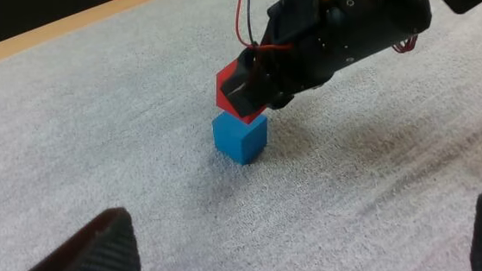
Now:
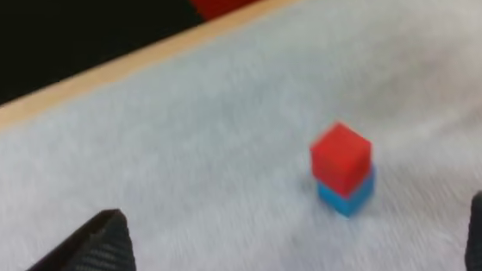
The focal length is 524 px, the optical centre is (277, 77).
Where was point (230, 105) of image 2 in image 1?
[134, 73]
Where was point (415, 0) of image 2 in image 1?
out of view
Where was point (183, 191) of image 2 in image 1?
[84, 149]
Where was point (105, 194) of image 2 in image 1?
[5, 155]
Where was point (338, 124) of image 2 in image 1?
hidden
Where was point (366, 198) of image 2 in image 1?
[258, 146]
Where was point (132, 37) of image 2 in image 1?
[38, 23]
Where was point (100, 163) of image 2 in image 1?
[0, 128]
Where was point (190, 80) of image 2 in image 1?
[94, 52]
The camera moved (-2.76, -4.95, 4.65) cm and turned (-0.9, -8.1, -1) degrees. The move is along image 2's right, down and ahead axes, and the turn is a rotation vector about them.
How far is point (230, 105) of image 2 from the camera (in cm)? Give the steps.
Match in image 1: (134, 73)
Lens distortion: small
Corrected for the turn = (134, 73) rotated by (0.9, 8.1, 1) degrees = (211, 63)
Disparity in y = 63 - 105 = -42 px
Pixels from centre = 63 - 77 = -14 px
Depth = (focal length * move down - pixels from centre * move ahead) / disparity = (524 * (-4.95) - (-14) * 4.65) / (-42) = (-2593.8 - (-65.1)) / (-42) = -2528.7 / (-42) = 60.2 cm
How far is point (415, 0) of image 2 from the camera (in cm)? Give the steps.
Match in image 1: out of view, so can't triangulate
Depth ≈ 74.6 cm
